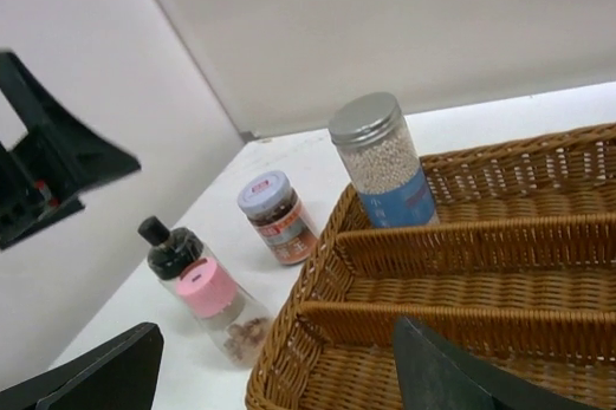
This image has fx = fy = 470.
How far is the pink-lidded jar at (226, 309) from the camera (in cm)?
42.9
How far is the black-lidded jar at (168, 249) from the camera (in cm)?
48.7
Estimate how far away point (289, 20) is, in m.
0.70
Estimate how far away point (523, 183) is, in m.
0.42
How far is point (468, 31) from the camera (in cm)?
57.2
